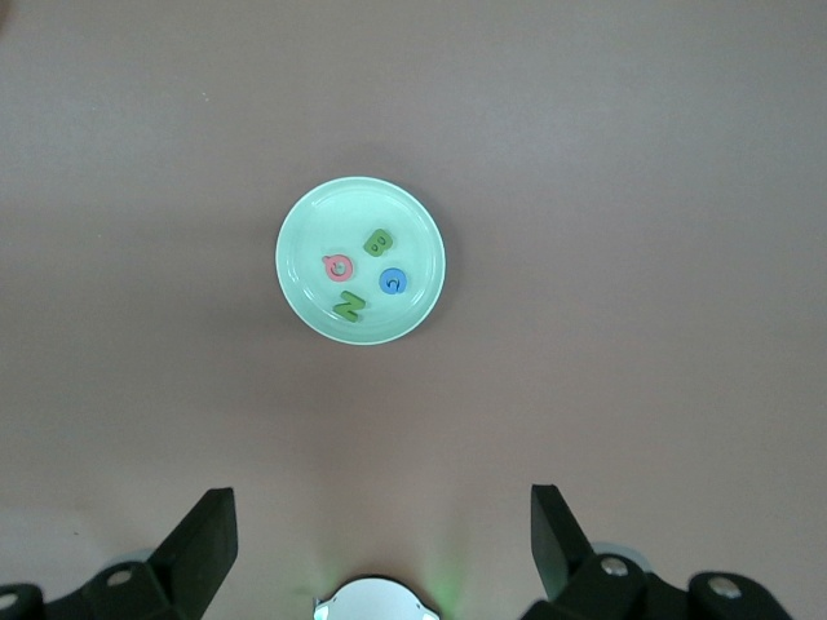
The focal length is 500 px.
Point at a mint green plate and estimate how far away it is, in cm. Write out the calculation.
Pixel: (357, 300)
Edge pixels: (275, 260), (445, 260)
Span in the image = 445 - 275 = 170 px
True span ≈ 19.8 cm
Distance from the camera = focal length * true span / span in the image = 500 * 19.8 / 170 = 58.2 cm
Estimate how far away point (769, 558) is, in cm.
68.4
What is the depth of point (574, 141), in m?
0.554
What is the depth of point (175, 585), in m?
0.113
